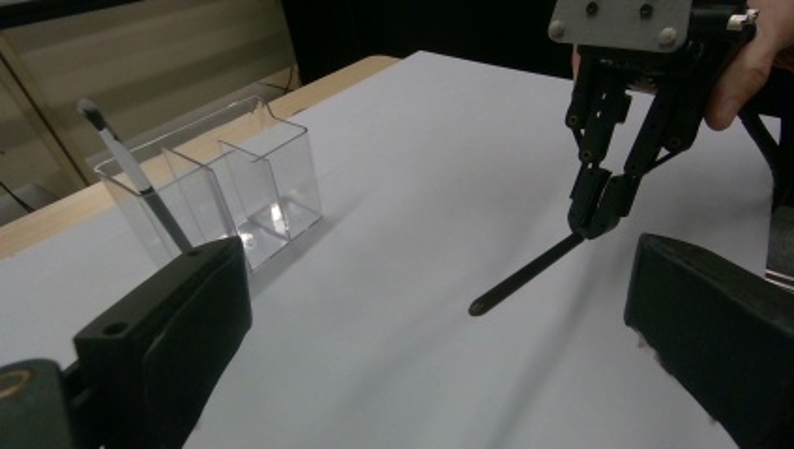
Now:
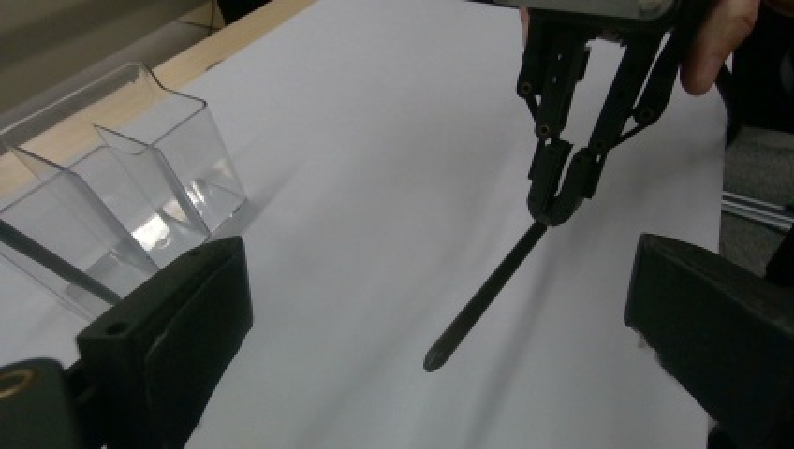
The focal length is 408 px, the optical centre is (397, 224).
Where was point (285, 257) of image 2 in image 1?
[352, 265]
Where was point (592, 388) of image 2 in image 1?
[630, 402]
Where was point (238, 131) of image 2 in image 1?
[318, 163]
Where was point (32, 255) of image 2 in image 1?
[170, 229]
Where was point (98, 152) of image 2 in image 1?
[226, 156]
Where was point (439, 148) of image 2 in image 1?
[492, 188]
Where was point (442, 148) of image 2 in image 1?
[496, 189]
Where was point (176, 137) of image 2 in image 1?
[281, 154]
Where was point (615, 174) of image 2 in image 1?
[658, 221]
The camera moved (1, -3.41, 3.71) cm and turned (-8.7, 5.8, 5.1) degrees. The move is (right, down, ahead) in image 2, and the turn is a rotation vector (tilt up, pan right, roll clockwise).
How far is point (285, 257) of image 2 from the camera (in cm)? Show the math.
In image 1: (352, 265)
Lens distortion: small
Corrected for the turn = (352, 265) rotated by (8.7, -5.8, -5.1) degrees = (311, 209)
Disparity in y = 209 − 257 = -48 px
Pixels from centre = 209 − 224 = -15 px
Depth = (focal length × move down − pixels from centre × move ahead) ÷ disparity = (408 × (-3.41) − (-15) × 3.71) ÷ (-48) = (-1391.28 − (-55.65)) ÷ (-48) = -1335.63 ÷ (-48) = 27.8 cm
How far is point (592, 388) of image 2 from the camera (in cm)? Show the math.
In image 1: (630, 402)
Lens distortion: small
Corrected for the turn = (630, 402) rotated by (8.7, -5.8, -5.1) degrees = (579, 308)
Disparity in y = 308 − 388 = -80 px
Pixels from centre = 308 − 224 = 84 px
Depth = (focal length × move down − pixels from centre × move ahead) ÷ disparity = (408 × (-3.41) − 84 × 3.71) ÷ (-80) = (-1391.28 − 311.64) ÷ (-80) = -1702.92 ÷ (-80) = 21.3 cm
